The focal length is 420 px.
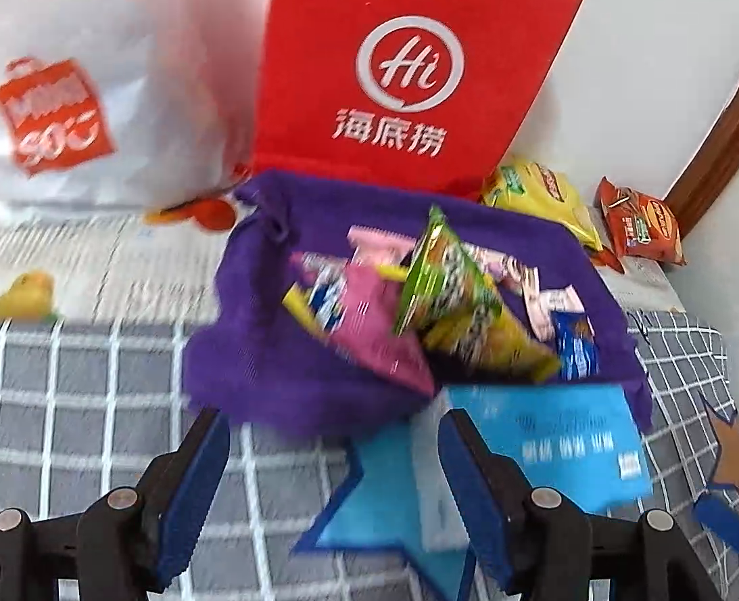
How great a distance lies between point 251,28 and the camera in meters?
0.315

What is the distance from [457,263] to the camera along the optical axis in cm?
23.0

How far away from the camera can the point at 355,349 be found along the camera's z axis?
23.2 cm

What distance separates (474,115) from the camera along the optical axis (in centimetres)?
32.4

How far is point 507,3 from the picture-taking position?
9.51 inches

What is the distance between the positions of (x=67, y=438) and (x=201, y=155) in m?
0.241

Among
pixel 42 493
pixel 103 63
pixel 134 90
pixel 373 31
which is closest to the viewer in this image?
pixel 42 493

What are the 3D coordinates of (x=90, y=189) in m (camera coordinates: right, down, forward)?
(-0.220, -0.090, 0.268)

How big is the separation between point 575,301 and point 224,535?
35.2 centimetres

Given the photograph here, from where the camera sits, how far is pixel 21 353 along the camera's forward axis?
19.7cm

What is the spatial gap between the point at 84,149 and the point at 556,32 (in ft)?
1.223

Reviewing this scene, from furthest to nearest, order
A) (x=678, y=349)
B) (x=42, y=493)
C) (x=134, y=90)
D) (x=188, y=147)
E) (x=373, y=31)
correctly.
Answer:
(x=678, y=349) → (x=188, y=147) → (x=373, y=31) → (x=134, y=90) → (x=42, y=493)

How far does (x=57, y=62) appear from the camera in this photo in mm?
177

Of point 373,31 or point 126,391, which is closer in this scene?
point 126,391

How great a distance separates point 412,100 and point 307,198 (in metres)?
0.125

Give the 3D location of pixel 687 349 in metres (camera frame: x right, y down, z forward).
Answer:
(0.411, 0.059, 0.416)

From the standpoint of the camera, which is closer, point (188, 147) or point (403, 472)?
point (403, 472)

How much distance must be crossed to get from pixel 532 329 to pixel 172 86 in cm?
34.3

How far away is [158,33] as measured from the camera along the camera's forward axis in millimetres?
203

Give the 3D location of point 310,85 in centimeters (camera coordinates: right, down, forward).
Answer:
(-4.3, -16.8, 29.1)

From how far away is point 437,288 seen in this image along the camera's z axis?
0.229 metres

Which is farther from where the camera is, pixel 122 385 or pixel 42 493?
pixel 122 385

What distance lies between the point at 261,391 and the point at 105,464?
104mm
